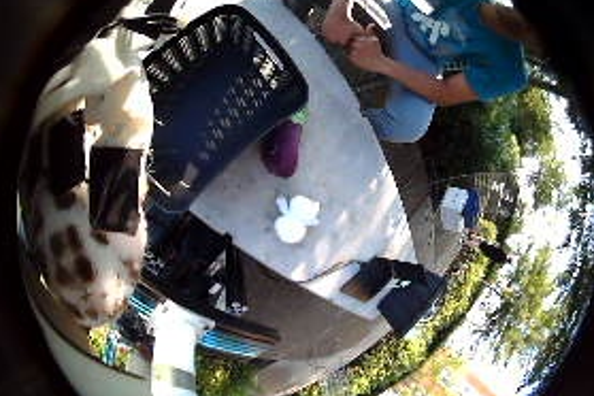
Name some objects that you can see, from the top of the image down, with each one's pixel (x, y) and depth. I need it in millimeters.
- purple eggplant: [279, 150]; 328 mm
- white plush toy: [299, 213]; 425 mm
- black bag: [418, 290]; 840 mm

